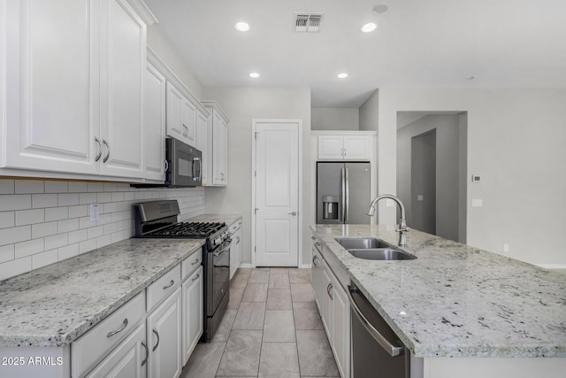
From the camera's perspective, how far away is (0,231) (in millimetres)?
1143

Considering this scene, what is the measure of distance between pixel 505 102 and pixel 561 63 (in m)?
0.86

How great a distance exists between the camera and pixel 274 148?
428 cm

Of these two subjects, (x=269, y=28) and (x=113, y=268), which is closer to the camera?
(x=113, y=268)

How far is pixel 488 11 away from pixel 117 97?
3228 mm

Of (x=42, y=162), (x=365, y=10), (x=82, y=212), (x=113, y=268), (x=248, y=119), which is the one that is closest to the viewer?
(x=42, y=162)

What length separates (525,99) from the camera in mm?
4316

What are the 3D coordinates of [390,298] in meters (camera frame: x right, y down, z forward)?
(0.39, 0.40, 0.95)

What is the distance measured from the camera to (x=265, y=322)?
99.5 inches

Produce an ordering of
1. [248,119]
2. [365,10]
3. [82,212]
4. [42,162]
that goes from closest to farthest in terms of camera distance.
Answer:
1. [42,162]
2. [82,212]
3. [365,10]
4. [248,119]

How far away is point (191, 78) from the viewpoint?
147 inches

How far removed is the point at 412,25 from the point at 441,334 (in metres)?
2.98

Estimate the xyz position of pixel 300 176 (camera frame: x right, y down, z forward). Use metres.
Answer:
(0.29, -0.20, 4.28)

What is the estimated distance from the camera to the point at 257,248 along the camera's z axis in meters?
4.28

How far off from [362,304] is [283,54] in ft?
10.00

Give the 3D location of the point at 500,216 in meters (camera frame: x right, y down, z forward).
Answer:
(3.62, 0.46, 4.31)

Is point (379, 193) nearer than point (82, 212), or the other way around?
point (82, 212)

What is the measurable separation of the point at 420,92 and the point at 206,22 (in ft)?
11.5

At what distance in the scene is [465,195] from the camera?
4320 millimetres

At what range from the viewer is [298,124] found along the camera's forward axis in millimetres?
4281

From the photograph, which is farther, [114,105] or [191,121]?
[191,121]

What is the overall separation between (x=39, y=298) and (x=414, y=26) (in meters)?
3.53

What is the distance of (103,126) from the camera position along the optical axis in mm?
1302
